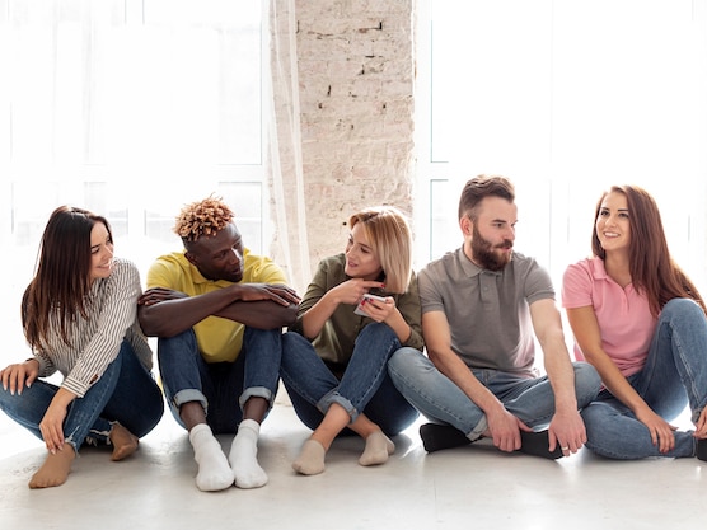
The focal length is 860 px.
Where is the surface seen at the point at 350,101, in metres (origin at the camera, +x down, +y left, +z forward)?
(-0.74, 0.01, 3.88)

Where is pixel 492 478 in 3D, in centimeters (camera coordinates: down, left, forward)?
(65, -42, 262)

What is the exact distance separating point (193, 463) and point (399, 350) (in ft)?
2.54

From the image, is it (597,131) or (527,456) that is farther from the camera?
(597,131)

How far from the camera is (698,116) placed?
3911mm

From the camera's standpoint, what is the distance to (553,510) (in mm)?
2333

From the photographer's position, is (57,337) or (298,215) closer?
(57,337)

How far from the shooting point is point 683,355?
272cm

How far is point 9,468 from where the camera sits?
2822 millimetres

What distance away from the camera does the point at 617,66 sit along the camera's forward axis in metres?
3.87

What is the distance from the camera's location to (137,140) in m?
3.87

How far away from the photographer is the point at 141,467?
2.80m

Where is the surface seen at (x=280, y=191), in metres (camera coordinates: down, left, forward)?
(-0.33, 0.32, 3.82)

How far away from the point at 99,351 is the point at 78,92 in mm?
1722

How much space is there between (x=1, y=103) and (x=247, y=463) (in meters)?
2.31

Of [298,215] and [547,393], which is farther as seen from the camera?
[298,215]

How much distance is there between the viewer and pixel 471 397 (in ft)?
9.28

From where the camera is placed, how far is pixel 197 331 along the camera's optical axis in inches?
121

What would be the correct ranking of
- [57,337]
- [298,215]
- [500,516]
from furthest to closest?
[298,215] → [57,337] → [500,516]

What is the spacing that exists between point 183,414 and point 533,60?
228 centimetres

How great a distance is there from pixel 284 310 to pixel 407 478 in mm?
663

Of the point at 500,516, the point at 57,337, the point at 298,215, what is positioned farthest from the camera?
the point at 298,215

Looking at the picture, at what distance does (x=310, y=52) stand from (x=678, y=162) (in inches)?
68.9
